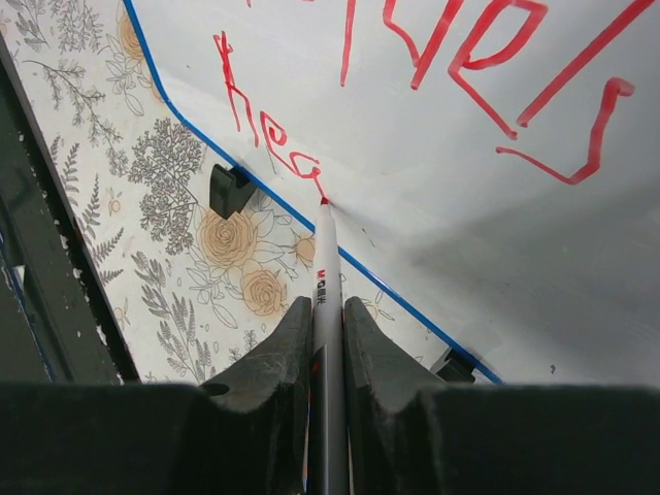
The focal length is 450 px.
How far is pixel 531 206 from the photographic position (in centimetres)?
11.3

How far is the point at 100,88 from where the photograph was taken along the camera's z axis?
30.2cm

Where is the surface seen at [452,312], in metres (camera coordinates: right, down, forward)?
(0.050, 0.027, 0.181)

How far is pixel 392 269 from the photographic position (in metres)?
0.193

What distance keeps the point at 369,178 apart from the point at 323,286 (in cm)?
4.1

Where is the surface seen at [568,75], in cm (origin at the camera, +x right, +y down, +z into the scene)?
(4.5, -3.3, 8.4)

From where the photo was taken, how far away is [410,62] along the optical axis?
0.108 meters

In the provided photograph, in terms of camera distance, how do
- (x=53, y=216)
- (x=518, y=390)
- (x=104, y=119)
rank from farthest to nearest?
(x=53, y=216), (x=104, y=119), (x=518, y=390)

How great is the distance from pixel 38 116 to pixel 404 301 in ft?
0.986

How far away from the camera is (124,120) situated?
0.295 meters

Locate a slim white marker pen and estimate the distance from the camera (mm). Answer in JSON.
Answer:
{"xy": [327, 258], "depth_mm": 155}

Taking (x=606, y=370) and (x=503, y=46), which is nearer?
(x=503, y=46)

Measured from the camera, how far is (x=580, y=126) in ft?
0.293

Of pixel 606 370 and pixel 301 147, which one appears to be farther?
pixel 301 147

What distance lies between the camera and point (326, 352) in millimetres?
118

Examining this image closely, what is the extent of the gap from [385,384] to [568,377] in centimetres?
10.8

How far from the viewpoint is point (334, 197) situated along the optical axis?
184 millimetres

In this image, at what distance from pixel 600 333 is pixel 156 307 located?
253 millimetres
